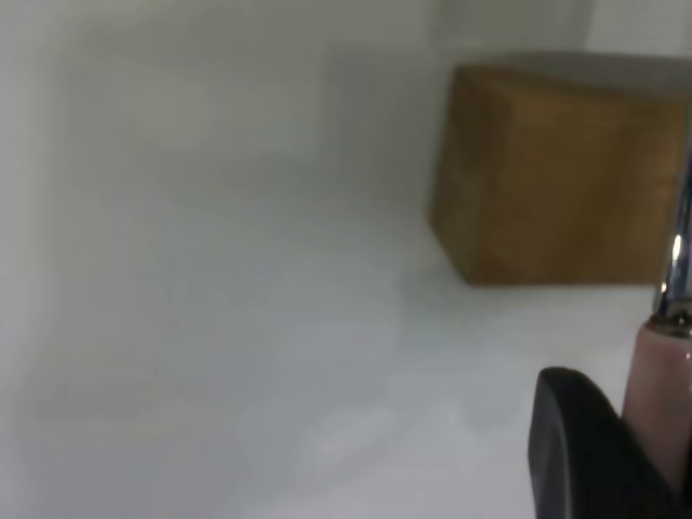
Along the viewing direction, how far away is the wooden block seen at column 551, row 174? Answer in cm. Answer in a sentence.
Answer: In this image, the depth of the wooden block seen at column 551, row 174 is roughly 11.4 centimetres.
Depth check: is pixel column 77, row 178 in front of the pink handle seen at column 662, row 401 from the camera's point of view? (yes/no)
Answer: no
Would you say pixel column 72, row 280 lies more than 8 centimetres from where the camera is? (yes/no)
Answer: yes
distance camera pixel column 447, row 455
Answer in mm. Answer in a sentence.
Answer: Pixel column 447, row 455 appears at a camera distance of 174 millimetres.
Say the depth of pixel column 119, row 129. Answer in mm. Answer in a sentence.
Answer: Seen from the camera, pixel column 119, row 129 lies at a depth of 126 millimetres.
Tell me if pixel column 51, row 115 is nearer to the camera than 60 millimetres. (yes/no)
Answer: no
